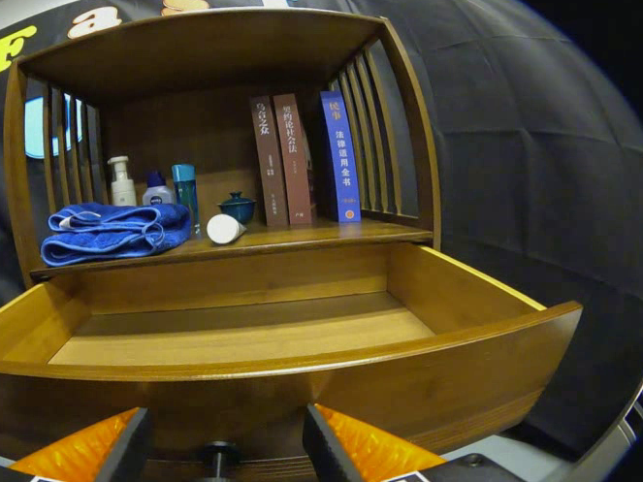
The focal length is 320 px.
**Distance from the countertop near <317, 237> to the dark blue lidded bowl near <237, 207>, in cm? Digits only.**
23.1

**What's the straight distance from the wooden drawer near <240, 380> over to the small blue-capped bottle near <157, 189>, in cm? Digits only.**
52.5

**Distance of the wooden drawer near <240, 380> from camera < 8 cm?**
nope

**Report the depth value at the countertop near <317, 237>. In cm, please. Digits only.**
39.1

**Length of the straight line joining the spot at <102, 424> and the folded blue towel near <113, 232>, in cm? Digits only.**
29.9

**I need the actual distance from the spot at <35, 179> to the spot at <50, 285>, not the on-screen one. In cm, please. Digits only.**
77.2

